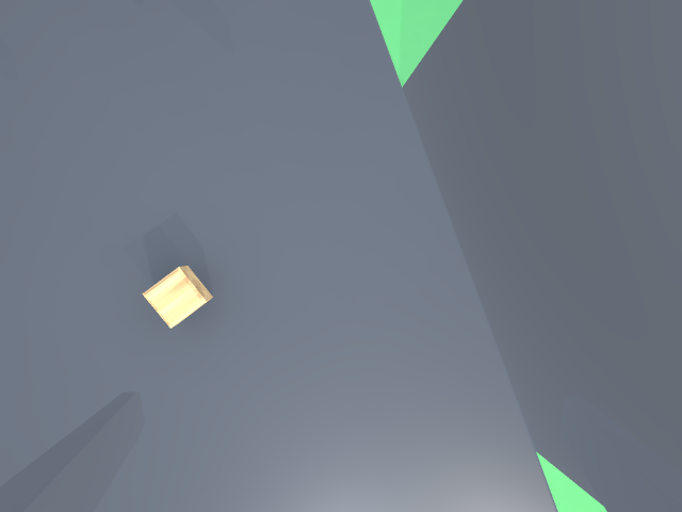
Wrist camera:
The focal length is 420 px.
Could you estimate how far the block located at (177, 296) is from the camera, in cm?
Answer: about 19.9 centimeters
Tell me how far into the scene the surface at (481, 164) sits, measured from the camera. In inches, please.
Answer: about 29.9 inches
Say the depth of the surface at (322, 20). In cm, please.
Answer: about 22.7 centimeters
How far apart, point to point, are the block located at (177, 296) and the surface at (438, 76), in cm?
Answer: about 73.3 centimeters
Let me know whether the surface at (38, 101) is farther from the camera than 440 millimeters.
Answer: nope
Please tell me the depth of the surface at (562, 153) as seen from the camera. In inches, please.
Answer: about 21.7 inches
